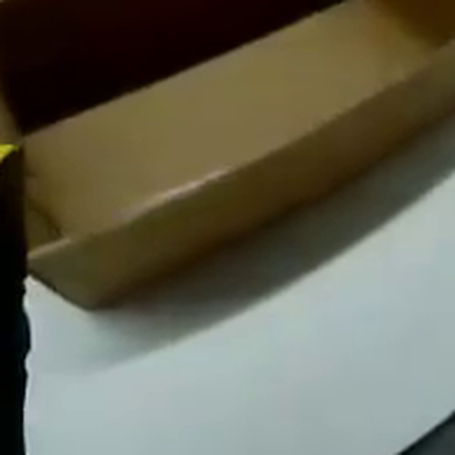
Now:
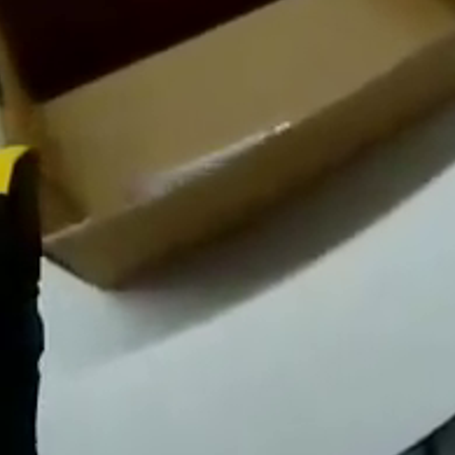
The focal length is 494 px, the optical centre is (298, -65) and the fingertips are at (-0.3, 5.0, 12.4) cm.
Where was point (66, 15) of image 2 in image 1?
[54, 50]
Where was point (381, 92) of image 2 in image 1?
[350, 126]
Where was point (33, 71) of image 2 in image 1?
[22, 103]
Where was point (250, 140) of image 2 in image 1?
[231, 169]
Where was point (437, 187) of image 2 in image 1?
[413, 214]
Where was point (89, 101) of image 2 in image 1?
[76, 132]
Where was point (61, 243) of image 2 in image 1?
[48, 260]
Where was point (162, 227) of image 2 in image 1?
[146, 245]
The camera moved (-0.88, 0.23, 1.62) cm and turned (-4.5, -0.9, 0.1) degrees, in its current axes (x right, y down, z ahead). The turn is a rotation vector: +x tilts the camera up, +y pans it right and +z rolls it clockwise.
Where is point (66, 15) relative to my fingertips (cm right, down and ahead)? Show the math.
Match in image 1: (54, 50)
Lens distortion: too large to triangulate
Depth by eye ~ 26.5 cm
Right of the camera ~ -13.6 cm
Down from the camera ~ 4.7 cm
From the fingertips = (right, down, depth) - fingertips = (-13.6, 4.7, 26.5) - (-0.3, 5.0, 12.4) = (-13.3, -0.3, 14.1) cm
If I closed now, would that point be between the fingertips? no
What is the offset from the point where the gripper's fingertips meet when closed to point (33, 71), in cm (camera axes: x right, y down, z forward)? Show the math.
Match in image 1: (22, 103)
Lens distortion: too large to triangulate
Depth by eye ~ 26.5 cm
Right of the camera ~ -16.3 cm
Down from the camera ~ 8.4 cm
From the fingertips = (right, down, depth) - fingertips = (-16.3, 8.4, 26.5) - (-0.3, 5.0, 12.4) = (-16.0, 3.4, 14.1) cm
If I closed now, would that point be between the fingertips? no
